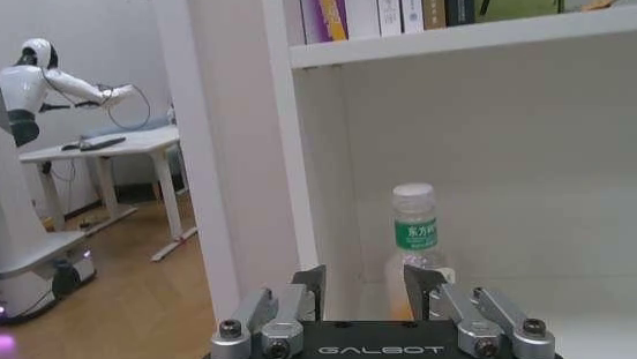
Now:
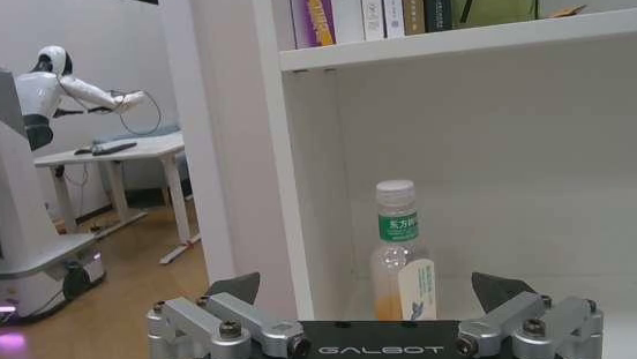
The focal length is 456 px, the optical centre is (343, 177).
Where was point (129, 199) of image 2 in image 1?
[119, 194]
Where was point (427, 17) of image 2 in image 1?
[448, 10]
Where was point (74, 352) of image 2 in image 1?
[65, 353]
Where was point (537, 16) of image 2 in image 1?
[561, 9]
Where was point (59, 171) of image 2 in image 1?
[46, 167]
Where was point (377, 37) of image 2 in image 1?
[394, 32]
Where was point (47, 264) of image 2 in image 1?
[36, 264]
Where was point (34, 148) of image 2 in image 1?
[19, 144]
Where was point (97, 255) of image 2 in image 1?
[87, 253]
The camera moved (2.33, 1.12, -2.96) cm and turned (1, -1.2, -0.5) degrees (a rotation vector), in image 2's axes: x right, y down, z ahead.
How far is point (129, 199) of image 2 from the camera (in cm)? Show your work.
Same point in image 1: (119, 194)
Lens distortion: small
Corrected for the turn = (119, 194) rotated by (-1, 1.2, 0.5) degrees = (130, 200)
Parallax in x = 130 − 129 = 1 px, too small to triangulate
Depth ≈ 453.7 cm
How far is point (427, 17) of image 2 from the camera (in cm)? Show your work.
Same point in image 1: (448, 10)
Lens distortion: small
Corrected for the turn = (448, 10) rotated by (-1, 1.2, 0.5) degrees = (459, 19)
Parallax in x = 459 − 427 = 32 px
Pixels from centre = 459 − 343 = 116 px
Depth = (focal length × move right − pixels from centre × move ahead) ÷ parallax = (456 × 2.33 − 116 × (-2.96)) ÷ 32 = (1062.48 − (-343.36)) ÷ 32 = 1405.84 ÷ 32 = 43.9 cm
